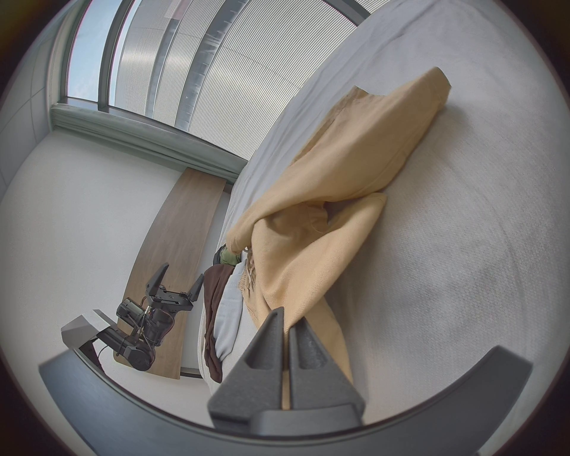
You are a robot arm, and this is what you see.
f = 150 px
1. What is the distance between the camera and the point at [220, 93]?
About 0.840 m
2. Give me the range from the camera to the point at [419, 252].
About 0.098 m
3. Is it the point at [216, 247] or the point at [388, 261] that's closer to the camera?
The point at [388, 261]
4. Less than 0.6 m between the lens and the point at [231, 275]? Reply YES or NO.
YES
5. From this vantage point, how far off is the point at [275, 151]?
About 0.538 m
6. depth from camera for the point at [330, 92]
About 0.327 m
